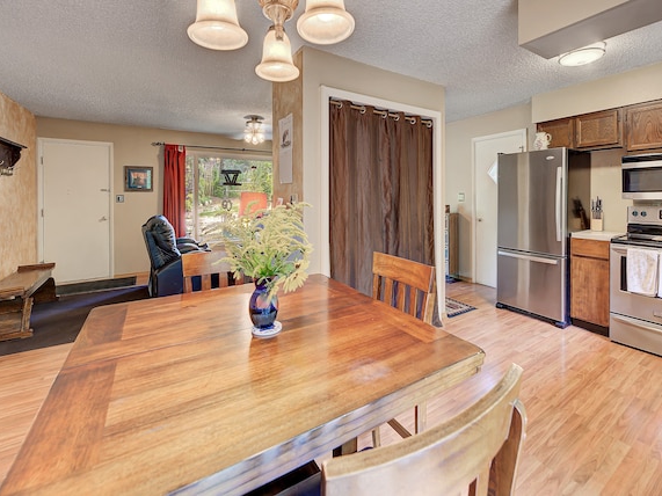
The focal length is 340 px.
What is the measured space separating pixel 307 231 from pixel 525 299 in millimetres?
2478

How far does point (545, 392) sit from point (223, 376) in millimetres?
2176

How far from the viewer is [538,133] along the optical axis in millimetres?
3578

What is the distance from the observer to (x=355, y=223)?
9.99ft

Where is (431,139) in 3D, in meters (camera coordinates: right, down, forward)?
(1.06, -1.14, 3.54)

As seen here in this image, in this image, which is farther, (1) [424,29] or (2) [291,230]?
(1) [424,29]

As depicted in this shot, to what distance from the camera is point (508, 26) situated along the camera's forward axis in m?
2.37

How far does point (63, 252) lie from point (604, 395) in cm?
667

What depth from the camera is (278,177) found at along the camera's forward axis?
10.5 ft

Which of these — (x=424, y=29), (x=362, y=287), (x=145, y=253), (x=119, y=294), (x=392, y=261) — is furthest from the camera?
(x=145, y=253)

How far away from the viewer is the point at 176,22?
8.01ft

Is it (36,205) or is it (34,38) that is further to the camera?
(36,205)

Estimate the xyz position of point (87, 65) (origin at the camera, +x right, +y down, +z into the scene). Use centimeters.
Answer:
(-221, -166, 321)

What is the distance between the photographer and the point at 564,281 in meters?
3.22

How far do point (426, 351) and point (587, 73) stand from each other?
3.68 metres

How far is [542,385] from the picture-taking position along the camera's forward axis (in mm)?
2230

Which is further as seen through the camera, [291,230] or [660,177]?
[660,177]

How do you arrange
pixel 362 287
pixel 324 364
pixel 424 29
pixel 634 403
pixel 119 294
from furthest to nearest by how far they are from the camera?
pixel 119 294
pixel 362 287
pixel 424 29
pixel 634 403
pixel 324 364

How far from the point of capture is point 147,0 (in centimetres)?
216

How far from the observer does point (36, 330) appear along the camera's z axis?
343cm

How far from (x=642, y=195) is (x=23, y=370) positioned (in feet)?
17.3

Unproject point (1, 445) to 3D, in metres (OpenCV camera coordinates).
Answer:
(-1.67, 1.01, 1.81)

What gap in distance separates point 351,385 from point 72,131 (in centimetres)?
626
